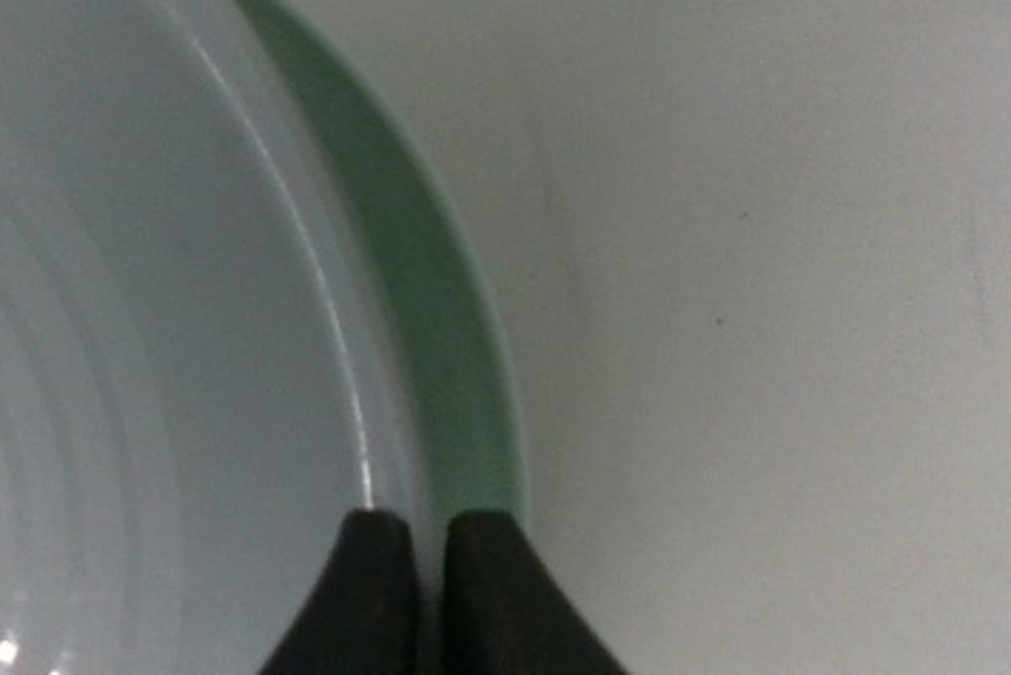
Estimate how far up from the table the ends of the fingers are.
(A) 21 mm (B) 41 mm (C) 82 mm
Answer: (C) 82 mm
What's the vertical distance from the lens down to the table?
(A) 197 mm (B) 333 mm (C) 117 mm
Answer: (A) 197 mm
